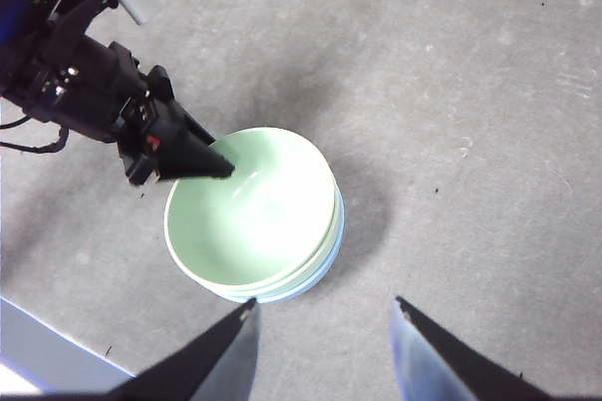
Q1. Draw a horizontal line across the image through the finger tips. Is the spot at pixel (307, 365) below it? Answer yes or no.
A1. Yes.

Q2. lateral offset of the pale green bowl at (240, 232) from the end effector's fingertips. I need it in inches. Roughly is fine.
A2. It comes to 3 in left.

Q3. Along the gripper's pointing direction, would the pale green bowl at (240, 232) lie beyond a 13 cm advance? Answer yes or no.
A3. Yes

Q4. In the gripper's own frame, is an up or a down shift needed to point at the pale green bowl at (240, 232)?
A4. Go down.

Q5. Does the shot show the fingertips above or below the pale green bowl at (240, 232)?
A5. The fingertips appear below the pale green bowl at (240, 232) in the shot.

